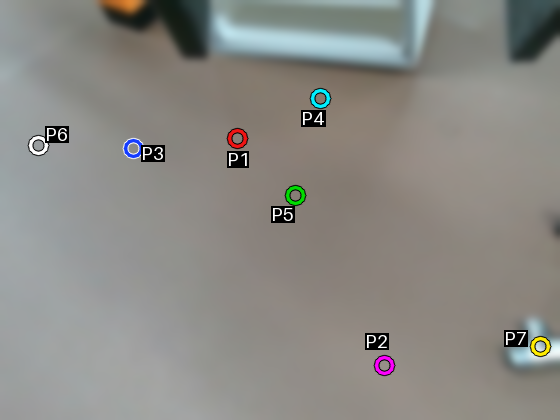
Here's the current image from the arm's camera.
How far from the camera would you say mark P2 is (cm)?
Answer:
43.0cm.
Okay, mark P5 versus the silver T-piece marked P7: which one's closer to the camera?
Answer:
The silver T-piece marked P7.
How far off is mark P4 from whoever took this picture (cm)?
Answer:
63.2cm.
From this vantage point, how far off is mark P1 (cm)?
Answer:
61.8cm.
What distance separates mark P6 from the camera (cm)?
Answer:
67.5cm.
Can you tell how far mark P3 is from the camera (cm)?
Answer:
64.1cm.
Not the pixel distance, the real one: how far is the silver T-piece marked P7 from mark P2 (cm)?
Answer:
13.0cm.
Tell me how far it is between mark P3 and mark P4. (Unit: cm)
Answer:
23.6cm.
